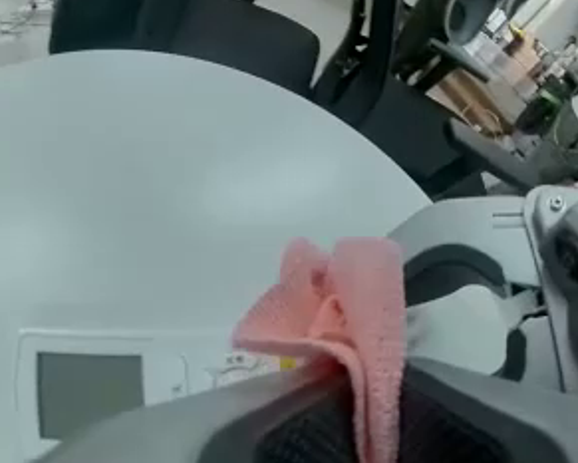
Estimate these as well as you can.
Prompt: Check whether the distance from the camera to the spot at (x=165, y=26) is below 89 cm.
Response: Yes

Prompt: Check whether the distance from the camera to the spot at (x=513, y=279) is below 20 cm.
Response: Yes

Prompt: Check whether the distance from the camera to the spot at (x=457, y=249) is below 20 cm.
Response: Yes

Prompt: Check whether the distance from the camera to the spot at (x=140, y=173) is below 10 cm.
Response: No

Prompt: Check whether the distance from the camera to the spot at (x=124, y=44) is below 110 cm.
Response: Yes

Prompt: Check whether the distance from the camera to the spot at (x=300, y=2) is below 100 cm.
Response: No

